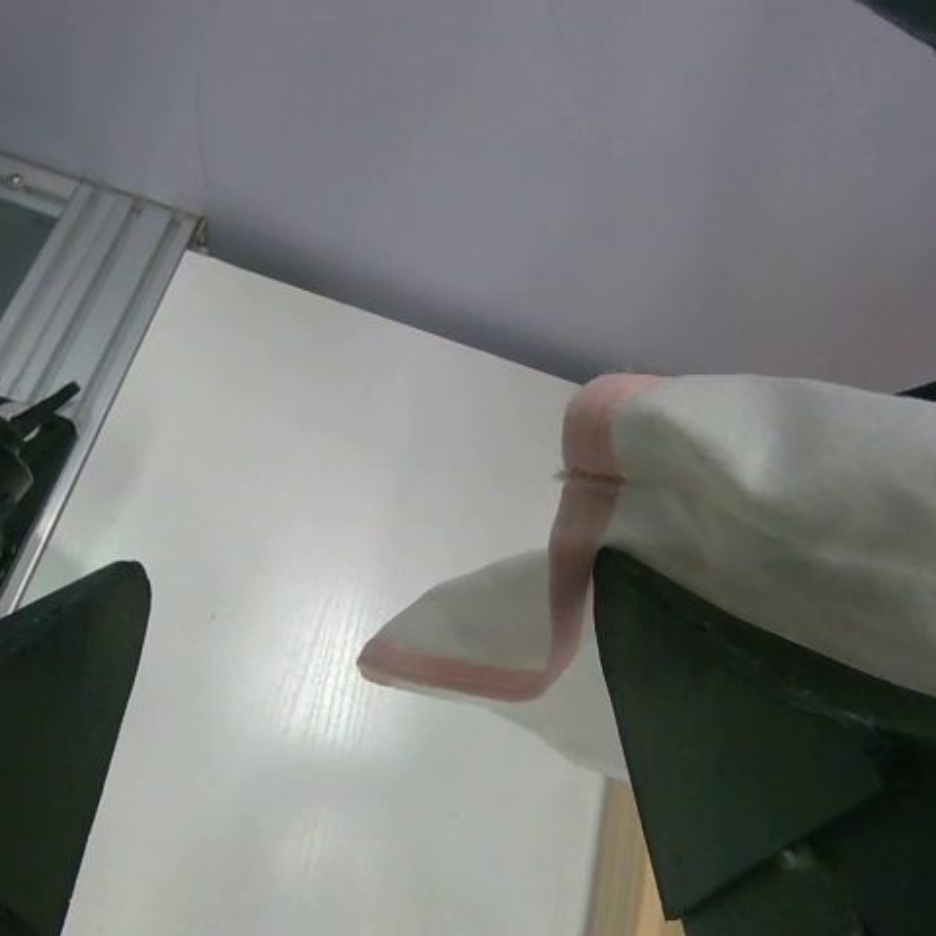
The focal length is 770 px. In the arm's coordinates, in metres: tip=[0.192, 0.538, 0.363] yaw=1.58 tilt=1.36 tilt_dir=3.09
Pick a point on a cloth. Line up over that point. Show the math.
Cloth: at (841, 517)
Spot straight below the gripper: (226, 767)
Gap right in the image: about 0.050 m
Gap up in the image: about -0.010 m, after correcting for the viewing angle (in raw pixels, the point is above the landing spot)
Image right, in the arm's axes = (cos(yaw), sin(yaw)) = (cos(1.58), sin(1.58)) = (-0.009, 1.000)
Image up, in the arm's axes = (-sin(yaw), cos(yaw)) = (-1.000, -0.009)
Move = gap right * image right + gap up * image up = 0.050 * (-0.009, 1.000) + (-0.010) * (-1.000, -0.009) = (0.010, 0.050) m
New position = tip + move = (0.192, 0.538) + (0.010, 0.050) = (0.202, 0.588) m
Length of the move = sqrt(0.010^2 + 0.050^2) = 0.051 m
Lined up already (within 0.02 m)? 0.051 >= 0.02, so no
